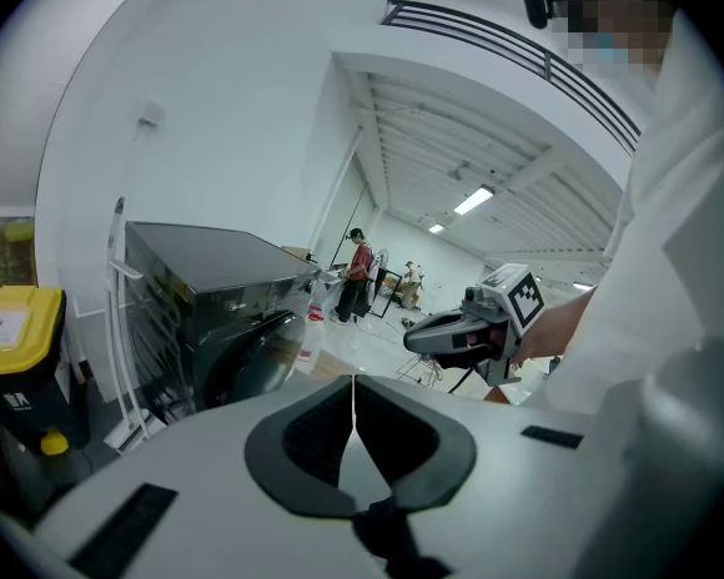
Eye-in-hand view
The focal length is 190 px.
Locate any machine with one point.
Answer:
x=204, y=307
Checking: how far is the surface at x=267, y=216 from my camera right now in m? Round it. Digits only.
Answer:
1.4
